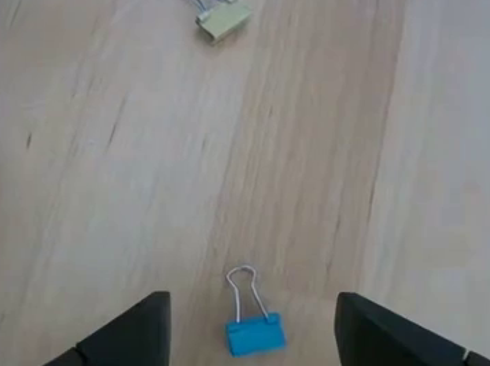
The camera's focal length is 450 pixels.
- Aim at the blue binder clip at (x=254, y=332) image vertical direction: Down.
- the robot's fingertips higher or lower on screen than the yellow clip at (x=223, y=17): Lower.
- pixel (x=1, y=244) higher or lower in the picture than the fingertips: Higher.
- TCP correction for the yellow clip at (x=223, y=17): 0.3 centimeters left, 7.4 centimeters up.
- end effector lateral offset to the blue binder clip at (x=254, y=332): 0.6 centimeters right.
